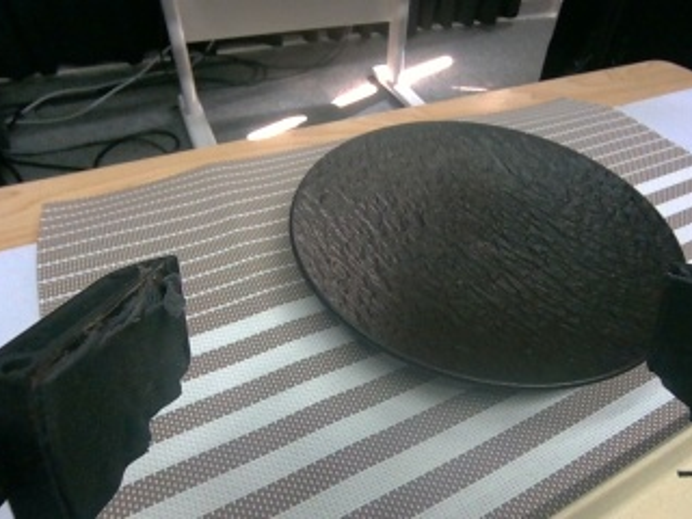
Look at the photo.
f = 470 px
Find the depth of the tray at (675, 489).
16.9 cm

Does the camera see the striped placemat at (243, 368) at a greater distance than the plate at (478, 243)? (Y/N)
N

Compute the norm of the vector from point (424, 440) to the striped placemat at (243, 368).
8.4 cm

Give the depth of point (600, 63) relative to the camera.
126.0 cm

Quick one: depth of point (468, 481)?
17.5 cm

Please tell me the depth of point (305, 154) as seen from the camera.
34.8 cm

